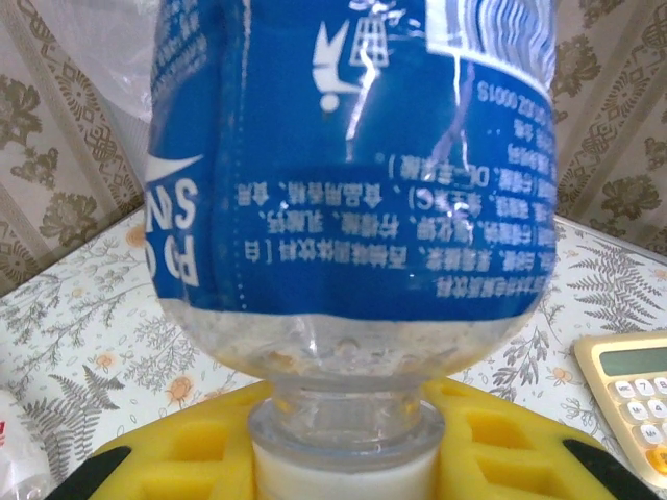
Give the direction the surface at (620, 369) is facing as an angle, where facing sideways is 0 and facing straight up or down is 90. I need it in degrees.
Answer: 84
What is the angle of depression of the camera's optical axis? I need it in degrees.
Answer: 47
